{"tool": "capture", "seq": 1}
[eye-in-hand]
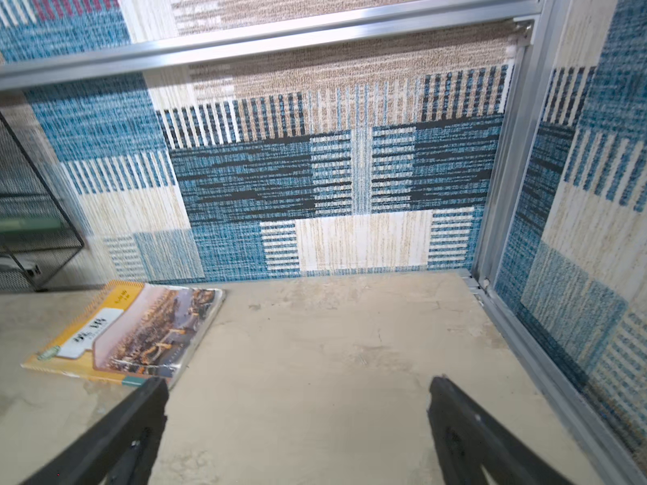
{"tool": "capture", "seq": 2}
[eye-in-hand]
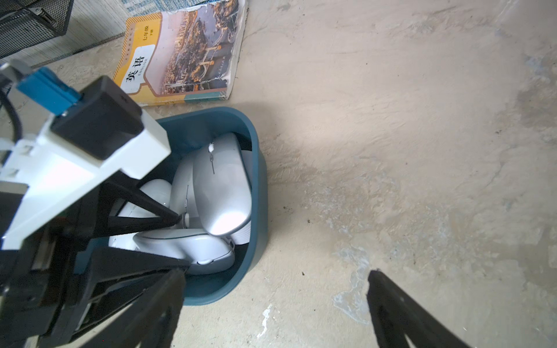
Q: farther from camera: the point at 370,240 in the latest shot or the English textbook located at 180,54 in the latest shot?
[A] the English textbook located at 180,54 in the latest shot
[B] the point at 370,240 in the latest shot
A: A
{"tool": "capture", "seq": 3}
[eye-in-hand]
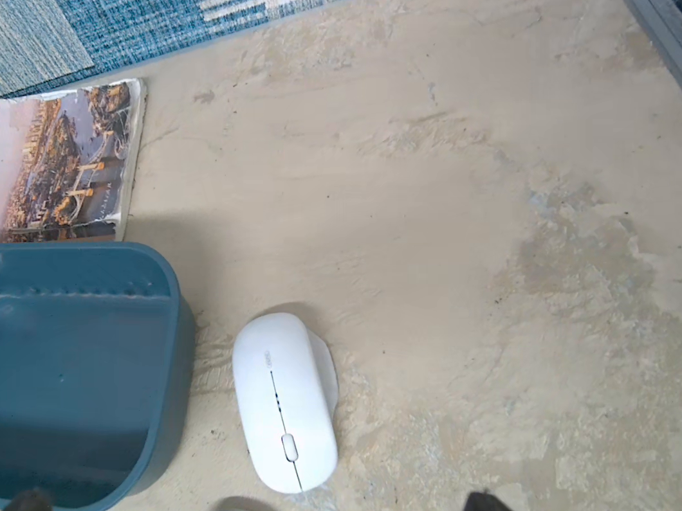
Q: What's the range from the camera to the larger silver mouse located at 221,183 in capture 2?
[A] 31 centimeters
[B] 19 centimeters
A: B
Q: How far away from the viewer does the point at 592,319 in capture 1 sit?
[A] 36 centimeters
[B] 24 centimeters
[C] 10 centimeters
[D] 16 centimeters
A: A
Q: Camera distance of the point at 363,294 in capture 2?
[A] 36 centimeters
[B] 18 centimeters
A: B
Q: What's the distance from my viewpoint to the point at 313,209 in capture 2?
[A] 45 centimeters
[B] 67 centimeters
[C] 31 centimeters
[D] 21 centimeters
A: D
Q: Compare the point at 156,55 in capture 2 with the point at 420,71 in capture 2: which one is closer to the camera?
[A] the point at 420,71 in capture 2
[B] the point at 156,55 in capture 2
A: A
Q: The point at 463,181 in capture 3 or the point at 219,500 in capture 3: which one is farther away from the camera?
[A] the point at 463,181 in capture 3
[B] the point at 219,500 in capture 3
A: A
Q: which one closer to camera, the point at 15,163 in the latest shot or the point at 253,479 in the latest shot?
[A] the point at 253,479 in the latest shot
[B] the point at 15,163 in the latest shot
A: A
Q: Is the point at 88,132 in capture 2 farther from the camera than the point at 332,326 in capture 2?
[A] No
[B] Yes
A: A
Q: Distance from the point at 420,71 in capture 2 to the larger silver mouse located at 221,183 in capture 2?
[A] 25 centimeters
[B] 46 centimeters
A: A
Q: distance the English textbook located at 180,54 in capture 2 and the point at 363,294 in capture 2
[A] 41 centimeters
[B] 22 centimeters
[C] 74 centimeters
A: A
